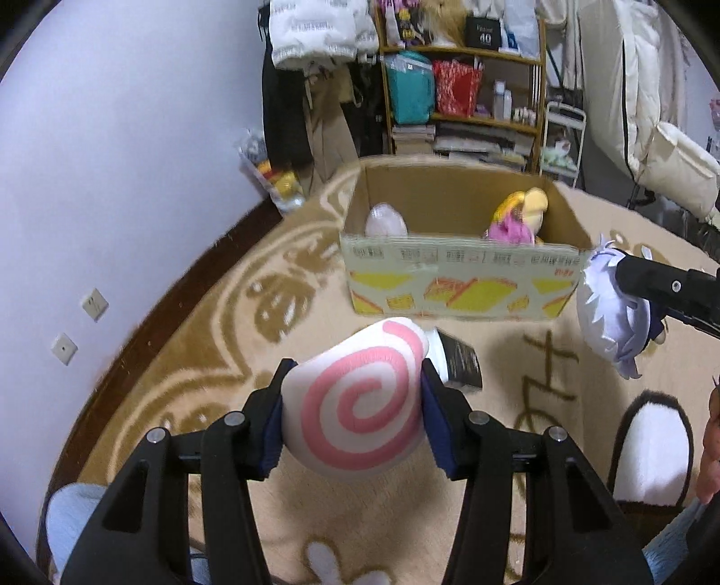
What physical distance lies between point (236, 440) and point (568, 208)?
0.345 meters

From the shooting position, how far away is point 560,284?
0.733 feet

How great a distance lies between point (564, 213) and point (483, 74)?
1.168m

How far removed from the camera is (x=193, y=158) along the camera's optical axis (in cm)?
88.0

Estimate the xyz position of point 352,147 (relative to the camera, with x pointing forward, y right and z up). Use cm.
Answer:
(111.5, -1.6, 65.0)

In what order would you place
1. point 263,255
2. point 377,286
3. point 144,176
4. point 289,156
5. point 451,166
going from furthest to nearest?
point 289,156 → point 144,176 → point 263,255 → point 451,166 → point 377,286

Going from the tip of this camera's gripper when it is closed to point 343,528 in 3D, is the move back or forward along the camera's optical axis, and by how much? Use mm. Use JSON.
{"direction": "forward", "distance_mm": 30}

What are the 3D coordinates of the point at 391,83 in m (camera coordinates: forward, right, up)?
(0.898, 0.144, 0.868)

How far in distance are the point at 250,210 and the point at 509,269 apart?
1.300 m

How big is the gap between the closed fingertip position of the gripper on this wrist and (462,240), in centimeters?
13.7

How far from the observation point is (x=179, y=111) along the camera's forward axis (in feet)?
2.400

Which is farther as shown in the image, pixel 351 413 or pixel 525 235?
pixel 525 235

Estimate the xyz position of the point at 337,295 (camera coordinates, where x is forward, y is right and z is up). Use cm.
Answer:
(33.0, -2.2, -0.2)

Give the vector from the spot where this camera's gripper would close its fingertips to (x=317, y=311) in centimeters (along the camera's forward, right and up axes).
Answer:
(18.7, -4.5, 1.5)

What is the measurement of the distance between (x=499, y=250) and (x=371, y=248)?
10.8 centimetres

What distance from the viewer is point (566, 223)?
0.779 ft

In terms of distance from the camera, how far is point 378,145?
1.176m

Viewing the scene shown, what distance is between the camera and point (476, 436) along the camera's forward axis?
0.219 feet

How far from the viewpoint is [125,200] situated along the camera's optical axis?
2.225 ft

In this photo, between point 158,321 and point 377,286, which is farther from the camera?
point 158,321

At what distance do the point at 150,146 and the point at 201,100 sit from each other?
293 millimetres

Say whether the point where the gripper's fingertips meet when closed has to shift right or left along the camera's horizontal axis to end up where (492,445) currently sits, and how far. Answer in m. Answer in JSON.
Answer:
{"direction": "right", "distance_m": 0.038}

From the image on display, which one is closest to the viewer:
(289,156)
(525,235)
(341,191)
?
(525,235)

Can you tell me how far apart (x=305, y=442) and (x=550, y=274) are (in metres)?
0.250

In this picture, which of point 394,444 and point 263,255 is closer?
point 394,444

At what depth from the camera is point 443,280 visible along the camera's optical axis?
9.66 inches

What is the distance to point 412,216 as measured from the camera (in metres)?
0.360
